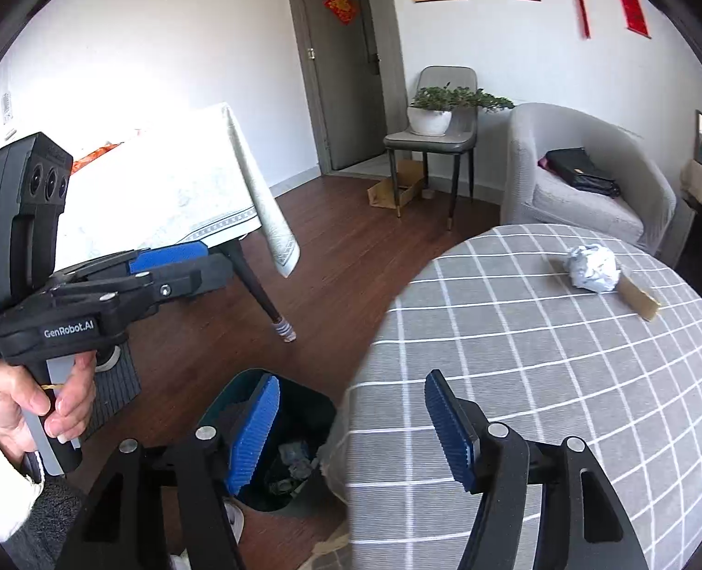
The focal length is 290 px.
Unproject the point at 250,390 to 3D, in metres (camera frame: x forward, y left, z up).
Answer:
(0.499, 0.195, -0.203)

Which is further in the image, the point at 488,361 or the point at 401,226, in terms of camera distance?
the point at 401,226

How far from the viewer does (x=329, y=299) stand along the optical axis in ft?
3.446

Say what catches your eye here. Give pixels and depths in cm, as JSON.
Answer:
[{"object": "white crumpled paper ball", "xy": [591, 268], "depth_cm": 18.2}, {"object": "white grid", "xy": [560, 383], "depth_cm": 14.4}, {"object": "bin", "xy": [301, 406], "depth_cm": 51.2}]

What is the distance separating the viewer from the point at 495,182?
4.723ft

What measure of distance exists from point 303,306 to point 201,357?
1.399 ft

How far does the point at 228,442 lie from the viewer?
68 mm

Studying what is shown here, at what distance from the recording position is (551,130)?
94.1cm

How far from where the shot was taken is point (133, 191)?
0.381 meters

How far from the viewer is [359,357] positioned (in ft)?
2.717

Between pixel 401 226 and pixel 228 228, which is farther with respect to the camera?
pixel 401 226

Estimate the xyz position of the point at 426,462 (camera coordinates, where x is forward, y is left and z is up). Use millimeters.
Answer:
(126, -41, -94)

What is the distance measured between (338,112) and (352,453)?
2575 millimetres

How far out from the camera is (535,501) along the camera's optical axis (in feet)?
0.303

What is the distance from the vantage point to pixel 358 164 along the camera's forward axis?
2.462m

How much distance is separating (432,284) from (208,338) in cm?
97.3

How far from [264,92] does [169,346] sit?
5.834 feet

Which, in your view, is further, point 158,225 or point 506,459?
point 158,225
